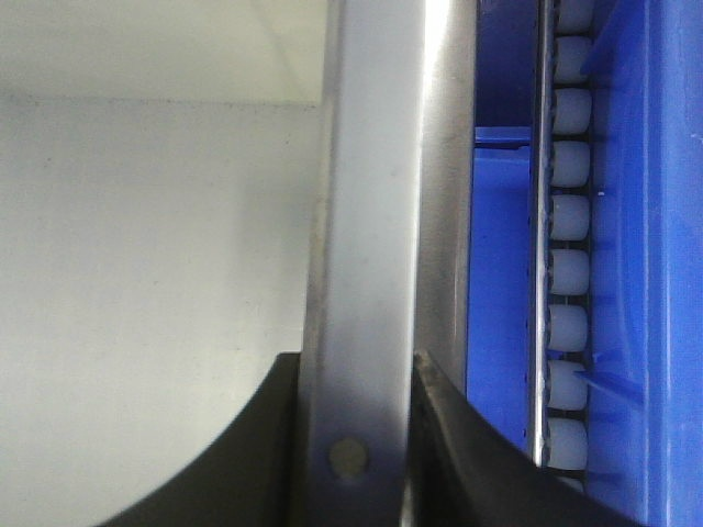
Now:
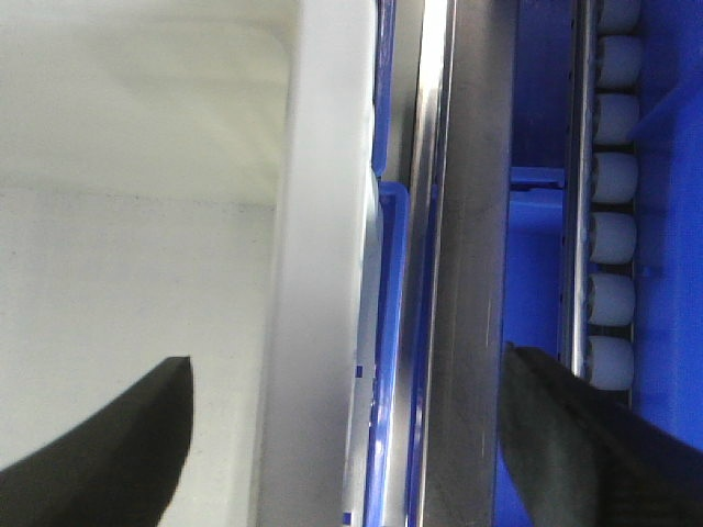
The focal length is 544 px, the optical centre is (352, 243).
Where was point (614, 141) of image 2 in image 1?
[571, 77]
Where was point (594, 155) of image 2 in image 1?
[554, 91]
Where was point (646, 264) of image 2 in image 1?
[598, 181]
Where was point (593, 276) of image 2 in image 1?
[554, 197]
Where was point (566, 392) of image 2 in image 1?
on the gripper
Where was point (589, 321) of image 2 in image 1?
[551, 236]
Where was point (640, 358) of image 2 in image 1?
[594, 263]
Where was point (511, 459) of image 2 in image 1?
on the gripper
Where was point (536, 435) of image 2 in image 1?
on the gripper
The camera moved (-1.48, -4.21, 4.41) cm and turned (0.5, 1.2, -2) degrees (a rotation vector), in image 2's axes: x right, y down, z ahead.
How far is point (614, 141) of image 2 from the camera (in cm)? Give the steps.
Same point in image 1: (571, 77)
Lens distortion: small
Corrected for the turn = (571, 77) rotated by (-0.5, -1.2, 2) degrees = (563, 91)
Disparity in x = 563 - 614 = -51 px
Pixels from centre = 563 - 352 = 211 px
Depth = (focal length * move right - pixels from centre * move ahead) / disparity = (544 * (-1.48) - 211 * 4.41) / (-51) = (-805.12 - 930.51) / (-51) = -1735.63 / (-51) = 34.0 cm
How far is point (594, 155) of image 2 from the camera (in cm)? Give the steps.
Same point in image 1: (554, 91)
Lens distortion: small
Corrected for the turn = (554, 91) rotated by (-0.5, -1.2, 2) degrees = (546, 104)
Disparity in y = 104 - 155 = -51 px
Pixels from centre = 104 - 243 = -139 px
Depth = (focal length * move down - pixels from centre * move ahead) / disparity = (544 * (-4.21) - (-139) * 4.41) / (-51) = (-2290.24 - (-612.99)) / (-51) = -1677.25 / (-51) = 32.9 cm
